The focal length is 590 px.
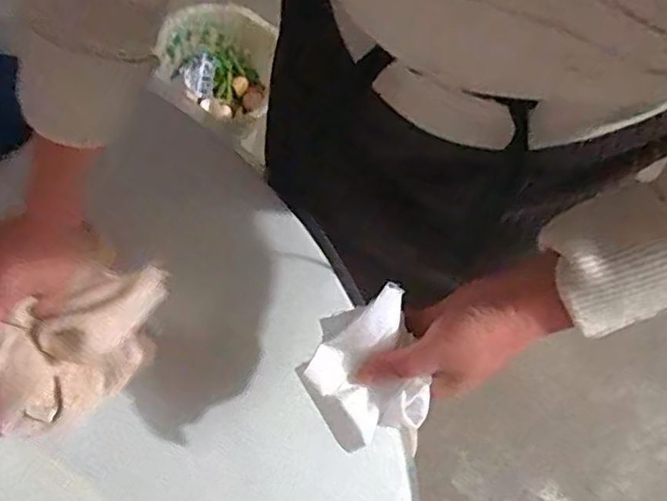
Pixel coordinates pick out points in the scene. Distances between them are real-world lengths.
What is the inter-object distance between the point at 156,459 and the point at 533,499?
0.934 meters

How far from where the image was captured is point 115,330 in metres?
0.509

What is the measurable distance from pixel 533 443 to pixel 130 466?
3.214 ft

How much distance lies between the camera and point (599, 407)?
1332 mm

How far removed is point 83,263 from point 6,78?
0.270m

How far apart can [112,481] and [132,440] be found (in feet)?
0.143

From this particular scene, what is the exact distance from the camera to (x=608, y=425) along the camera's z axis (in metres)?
1.315

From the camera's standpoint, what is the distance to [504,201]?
1.819 ft

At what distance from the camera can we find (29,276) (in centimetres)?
50.0

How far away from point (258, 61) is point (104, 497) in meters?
0.956

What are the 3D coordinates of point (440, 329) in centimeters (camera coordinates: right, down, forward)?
(7.2, 6.0, 44.2)

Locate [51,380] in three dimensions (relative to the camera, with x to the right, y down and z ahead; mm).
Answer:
(-270, 124, 516)

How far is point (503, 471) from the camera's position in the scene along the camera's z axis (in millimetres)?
1250

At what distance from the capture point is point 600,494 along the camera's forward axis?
124.5 cm

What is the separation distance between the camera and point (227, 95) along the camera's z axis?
122.0 centimetres

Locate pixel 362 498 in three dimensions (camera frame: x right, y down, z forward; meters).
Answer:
(0.027, 0.250, 0.582)

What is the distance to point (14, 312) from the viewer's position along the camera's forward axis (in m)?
0.496

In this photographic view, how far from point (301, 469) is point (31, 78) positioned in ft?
1.421
